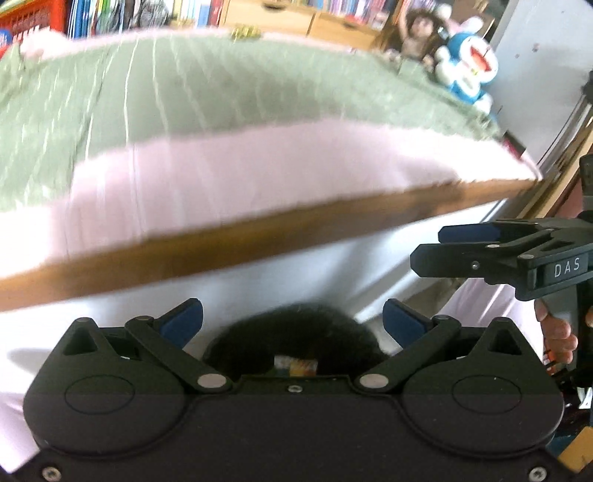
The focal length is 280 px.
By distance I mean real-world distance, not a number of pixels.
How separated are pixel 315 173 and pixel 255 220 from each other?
0.06m

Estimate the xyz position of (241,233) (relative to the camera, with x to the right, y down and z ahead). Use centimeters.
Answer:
(-3.0, -0.1, 15.8)

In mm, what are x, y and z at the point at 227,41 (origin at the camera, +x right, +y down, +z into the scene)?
(-115, -332, 388)

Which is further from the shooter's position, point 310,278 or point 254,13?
point 254,13

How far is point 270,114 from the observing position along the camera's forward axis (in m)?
0.23

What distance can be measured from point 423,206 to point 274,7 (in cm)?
61.9

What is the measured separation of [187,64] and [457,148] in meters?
0.37

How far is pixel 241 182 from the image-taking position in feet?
0.55

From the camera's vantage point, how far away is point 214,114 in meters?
0.21

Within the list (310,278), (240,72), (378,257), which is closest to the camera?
(240,72)

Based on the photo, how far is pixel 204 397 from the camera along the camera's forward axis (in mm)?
52

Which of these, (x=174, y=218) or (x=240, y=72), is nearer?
(x=174, y=218)

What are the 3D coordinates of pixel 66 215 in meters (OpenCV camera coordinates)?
(-0.124, -0.011, 0.115)

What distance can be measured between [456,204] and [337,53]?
431 millimetres

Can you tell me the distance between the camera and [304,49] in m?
0.46

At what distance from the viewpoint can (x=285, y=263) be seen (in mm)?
297

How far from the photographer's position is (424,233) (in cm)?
45.4

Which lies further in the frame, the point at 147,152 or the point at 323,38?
the point at 323,38

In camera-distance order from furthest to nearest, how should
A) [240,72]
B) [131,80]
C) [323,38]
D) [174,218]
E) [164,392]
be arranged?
1. [323,38]
2. [240,72]
3. [131,80]
4. [174,218]
5. [164,392]

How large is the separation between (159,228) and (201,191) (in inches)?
1.33

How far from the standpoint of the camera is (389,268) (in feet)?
1.65

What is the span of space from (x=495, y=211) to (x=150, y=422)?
84.7 cm

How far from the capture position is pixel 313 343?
1.398ft
